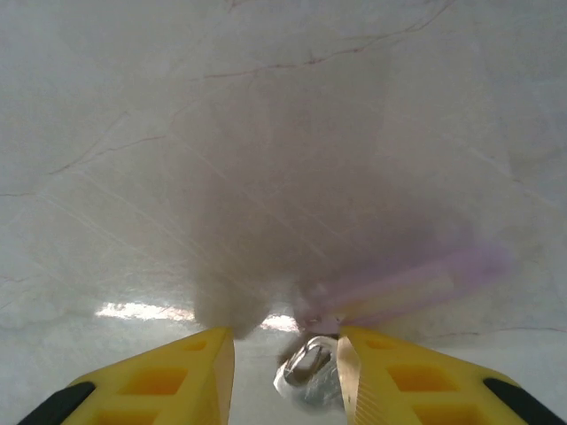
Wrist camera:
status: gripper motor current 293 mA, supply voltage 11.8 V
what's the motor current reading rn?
293 mA

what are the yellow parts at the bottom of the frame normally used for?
They're gripper fingers, used for grasping and holding objects.

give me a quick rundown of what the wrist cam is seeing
Two yellow gripper fingers come in from the bottom edge over a pale, glossy marble-look surface with thin reddish-brown veins. A shiny metal piece with a loop sits by the right finger, and a blurry translucent purple object extends to the right just above it. There's a soft shadow in the middle and a couple of bright glare spots on the surface.

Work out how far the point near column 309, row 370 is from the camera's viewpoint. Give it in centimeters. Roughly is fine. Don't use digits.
Ten centimetres.

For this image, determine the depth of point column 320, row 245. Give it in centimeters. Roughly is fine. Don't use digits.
Nine centimetres.

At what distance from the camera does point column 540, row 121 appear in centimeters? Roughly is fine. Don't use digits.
Seven centimetres.

